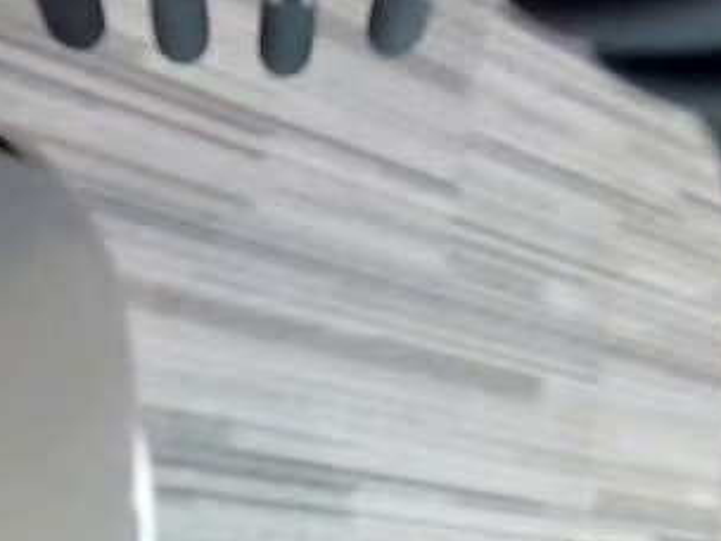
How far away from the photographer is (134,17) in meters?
0.622

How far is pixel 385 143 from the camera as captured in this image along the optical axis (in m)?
0.752

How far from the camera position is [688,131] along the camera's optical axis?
99.0cm

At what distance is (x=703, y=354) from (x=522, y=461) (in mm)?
313

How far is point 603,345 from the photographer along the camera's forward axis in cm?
88.5

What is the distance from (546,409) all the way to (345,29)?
47.3 centimetres

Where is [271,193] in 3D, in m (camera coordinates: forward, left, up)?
(0.684, 0.089, 0.076)

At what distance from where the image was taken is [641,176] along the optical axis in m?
0.940

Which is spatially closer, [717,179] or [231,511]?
[231,511]

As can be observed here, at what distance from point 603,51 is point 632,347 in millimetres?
843

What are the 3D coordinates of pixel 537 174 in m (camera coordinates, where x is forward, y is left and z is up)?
(0.854, -0.202, 0.114)

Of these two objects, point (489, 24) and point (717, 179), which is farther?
point (717, 179)

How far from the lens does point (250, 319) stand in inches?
26.26

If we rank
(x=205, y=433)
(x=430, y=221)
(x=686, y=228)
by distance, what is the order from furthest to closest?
1. (x=686, y=228)
2. (x=430, y=221)
3. (x=205, y=433)

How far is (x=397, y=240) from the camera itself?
75.5 centimetres

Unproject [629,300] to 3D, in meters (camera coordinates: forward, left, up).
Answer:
(0.911, -0.319, -0.033)

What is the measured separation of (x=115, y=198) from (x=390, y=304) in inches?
11.79

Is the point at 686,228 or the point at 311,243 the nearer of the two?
the point at 311,243

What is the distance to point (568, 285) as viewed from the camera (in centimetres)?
86.5

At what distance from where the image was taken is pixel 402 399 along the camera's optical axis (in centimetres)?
74.5

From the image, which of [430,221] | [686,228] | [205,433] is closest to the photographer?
[205,433]

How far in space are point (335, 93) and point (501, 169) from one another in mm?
222

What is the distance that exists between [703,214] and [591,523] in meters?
0.425
